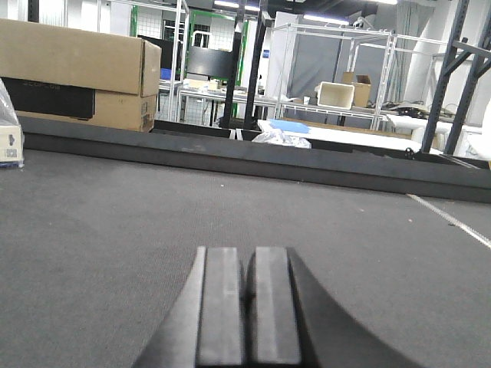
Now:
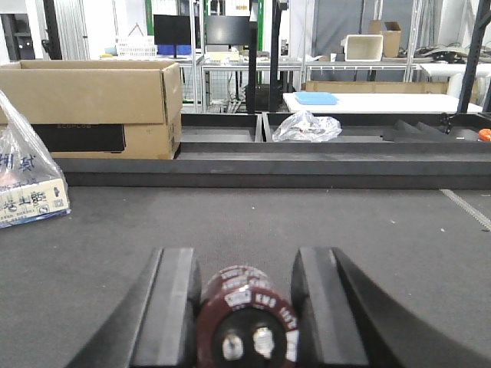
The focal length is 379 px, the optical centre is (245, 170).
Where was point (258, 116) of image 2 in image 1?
[232, 130]
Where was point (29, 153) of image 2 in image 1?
out of view
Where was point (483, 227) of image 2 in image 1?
[449, 222]
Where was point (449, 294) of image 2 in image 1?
[418, 265]
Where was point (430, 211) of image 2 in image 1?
[397, 207]
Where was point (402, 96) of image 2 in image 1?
[369, 135]
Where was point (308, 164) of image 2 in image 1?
[281, 153]
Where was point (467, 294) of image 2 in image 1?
[436, 267]
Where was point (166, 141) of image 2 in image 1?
[138, 115]
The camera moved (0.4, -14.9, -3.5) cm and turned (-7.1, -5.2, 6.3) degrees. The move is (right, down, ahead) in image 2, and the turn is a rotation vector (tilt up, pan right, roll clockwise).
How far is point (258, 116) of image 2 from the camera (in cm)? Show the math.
Same point in image 1: (232, 130)
Lens distortion: small
With the camera's turn undone = (232, 130) rotated by (7.1, 5.2, -6.3) degrees = (259, 81)
Parallax in y = 81 − 116 = -35 px
Pixels from centre = 81 − 170 = -89 px
Depth = (focal length × move down − pixels from centre × move ahead) / parallax = (379 × (-14.9) − (-89) × (-3.5)) / (-35) = (-5647.1 − 311.5) / (-35) = -5958.6 / (-35) = 170.2 cm
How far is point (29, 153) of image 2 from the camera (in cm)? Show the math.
Same point in image 1: out of view, so can't triangulate
Depth by eye ≈ 78.3 cm
